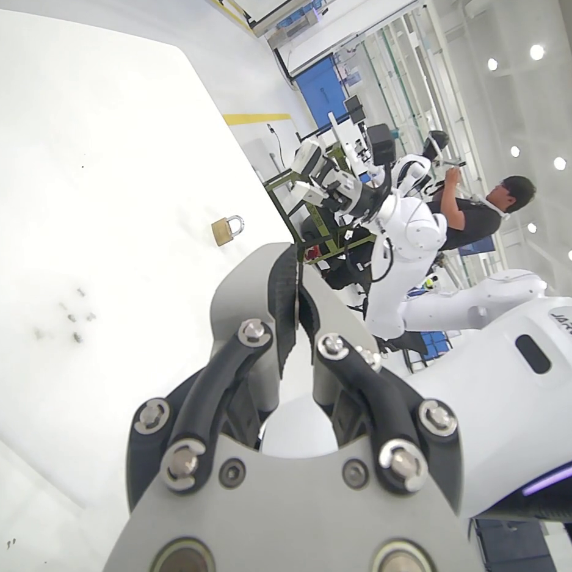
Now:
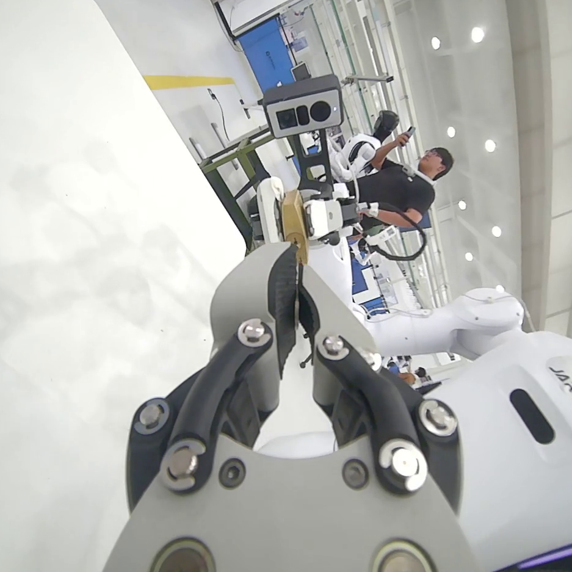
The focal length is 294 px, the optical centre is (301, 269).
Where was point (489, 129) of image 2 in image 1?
[557, 146]
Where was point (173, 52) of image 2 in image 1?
[241, 94]
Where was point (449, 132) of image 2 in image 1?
[513, 152]
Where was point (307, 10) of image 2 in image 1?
[360, 46]
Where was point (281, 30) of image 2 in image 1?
[334, 67]
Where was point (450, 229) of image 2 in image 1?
[519, 254]
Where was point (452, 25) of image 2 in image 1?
[509, 45]
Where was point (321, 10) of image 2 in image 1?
[373, 45]
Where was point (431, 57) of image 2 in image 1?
[489, 79]
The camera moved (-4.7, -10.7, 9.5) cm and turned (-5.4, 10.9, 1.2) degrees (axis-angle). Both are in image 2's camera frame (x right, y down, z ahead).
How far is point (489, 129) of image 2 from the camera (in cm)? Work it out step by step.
Match in image 1: (557, 146)
Lens distortion: too large to triangulate
Depth ≈ 448.5 cm
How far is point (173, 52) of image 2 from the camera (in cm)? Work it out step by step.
Match in image 1: (241, 94)
Lens distortion: too large to triangulate
Depth ≈ 252.2 cm
